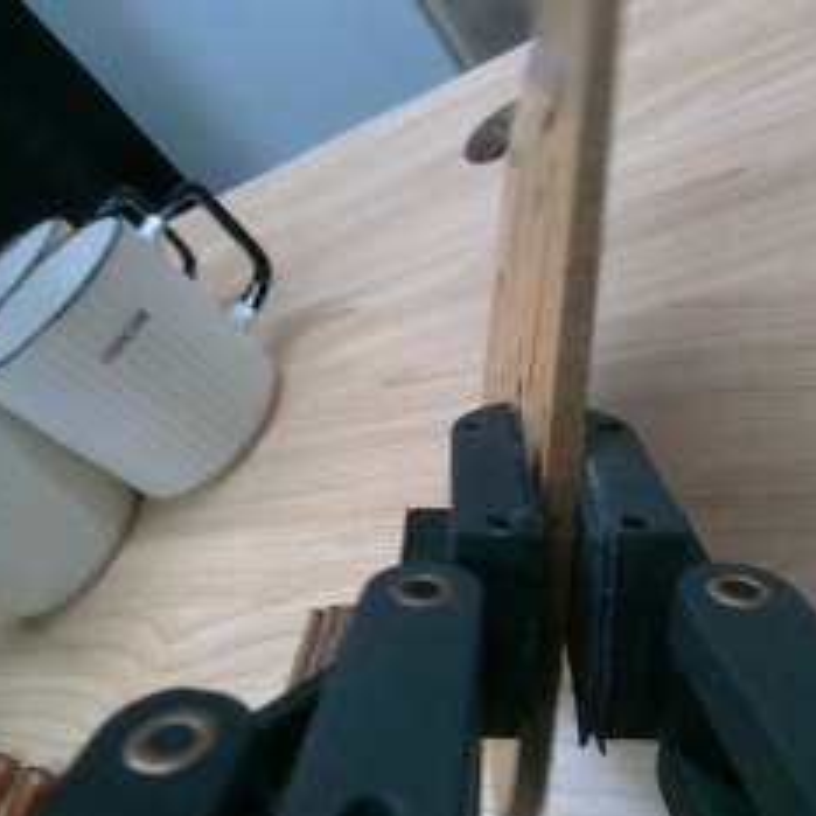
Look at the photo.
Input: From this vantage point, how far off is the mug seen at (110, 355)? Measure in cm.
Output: It's 27.9 cm away.
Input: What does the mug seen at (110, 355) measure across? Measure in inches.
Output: The mug seen at (110, 355): about 3.1 in.
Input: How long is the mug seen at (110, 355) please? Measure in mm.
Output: Looks like 121 mm.
